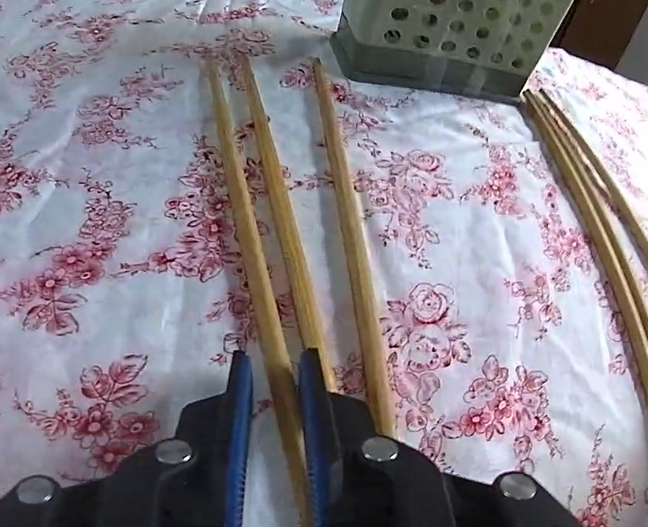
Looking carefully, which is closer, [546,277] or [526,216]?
[546,277]

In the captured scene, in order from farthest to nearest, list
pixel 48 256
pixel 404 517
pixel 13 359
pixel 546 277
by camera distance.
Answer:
pixel 546 277
pixel 48 256
pixel 13 359
pixel 404 517

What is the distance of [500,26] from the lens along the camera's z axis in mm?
223

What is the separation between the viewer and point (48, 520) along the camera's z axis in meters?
0.053

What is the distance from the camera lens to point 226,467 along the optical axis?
0.246ft

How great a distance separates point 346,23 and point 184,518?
259 mm

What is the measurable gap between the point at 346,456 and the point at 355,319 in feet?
0.241

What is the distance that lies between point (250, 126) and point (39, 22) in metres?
0.187

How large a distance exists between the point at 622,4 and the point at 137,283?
1980 millimetres

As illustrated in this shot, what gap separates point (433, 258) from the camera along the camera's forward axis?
17.5 cm

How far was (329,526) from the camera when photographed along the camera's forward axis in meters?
0.066

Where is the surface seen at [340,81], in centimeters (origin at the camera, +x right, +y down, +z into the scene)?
(1.1, -10.1, 23.9)

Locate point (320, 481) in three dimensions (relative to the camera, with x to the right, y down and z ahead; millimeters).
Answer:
(0, 39, 74)

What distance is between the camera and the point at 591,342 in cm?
16.9

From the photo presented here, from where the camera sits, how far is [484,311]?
16.5cm

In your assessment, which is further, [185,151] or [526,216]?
[526,216]

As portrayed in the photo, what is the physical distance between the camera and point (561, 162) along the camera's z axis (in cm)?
24.2

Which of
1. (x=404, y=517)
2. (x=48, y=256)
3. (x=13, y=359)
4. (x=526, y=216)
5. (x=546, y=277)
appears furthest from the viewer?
(x=526, y=216)

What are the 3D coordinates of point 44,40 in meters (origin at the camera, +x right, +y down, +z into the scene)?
(-0.168, -0.138, 0.213)

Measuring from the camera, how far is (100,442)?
0.108 m

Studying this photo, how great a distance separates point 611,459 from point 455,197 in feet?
0.439

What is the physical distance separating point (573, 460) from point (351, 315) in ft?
0.329

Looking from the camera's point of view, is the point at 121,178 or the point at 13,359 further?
the point at 121,178
